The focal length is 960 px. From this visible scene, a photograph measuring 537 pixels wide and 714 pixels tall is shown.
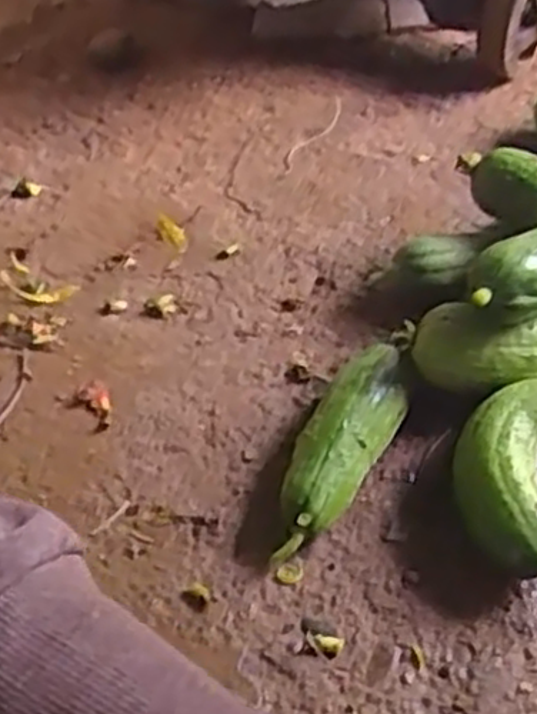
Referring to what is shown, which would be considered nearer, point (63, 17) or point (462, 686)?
point (462, 686)

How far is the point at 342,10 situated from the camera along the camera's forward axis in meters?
0.928

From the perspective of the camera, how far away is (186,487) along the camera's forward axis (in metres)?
0.647

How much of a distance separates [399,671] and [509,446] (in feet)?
0.501

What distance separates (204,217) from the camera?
0.845 m

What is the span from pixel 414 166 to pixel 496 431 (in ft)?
1.188

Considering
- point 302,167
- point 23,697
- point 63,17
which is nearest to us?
point 23,697

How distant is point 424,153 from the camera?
886 mm

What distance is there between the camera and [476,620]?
1.871 feet

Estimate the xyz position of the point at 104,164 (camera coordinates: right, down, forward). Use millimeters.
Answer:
(-153, -179, 922)

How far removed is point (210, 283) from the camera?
785 millimetres

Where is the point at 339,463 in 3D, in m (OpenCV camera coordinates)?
(0.045, 0.068, 0.605)

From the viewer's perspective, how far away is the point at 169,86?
1.019m

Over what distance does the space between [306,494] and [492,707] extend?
16.7cm

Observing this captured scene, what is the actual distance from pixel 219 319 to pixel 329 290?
0.093 meters

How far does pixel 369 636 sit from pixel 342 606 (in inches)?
1.00

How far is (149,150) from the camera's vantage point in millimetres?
926

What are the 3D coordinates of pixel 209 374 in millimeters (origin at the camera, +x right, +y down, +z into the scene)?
(-44, 14, 722)

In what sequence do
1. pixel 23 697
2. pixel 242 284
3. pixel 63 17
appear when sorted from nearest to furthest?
pixel 23 697
pixel 242 284
pixel 63 17

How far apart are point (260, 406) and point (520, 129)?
1.313 feet

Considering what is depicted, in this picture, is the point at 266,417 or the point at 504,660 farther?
the point at 266,417

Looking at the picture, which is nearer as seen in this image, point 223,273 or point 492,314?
point 492,314

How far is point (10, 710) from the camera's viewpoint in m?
0.198
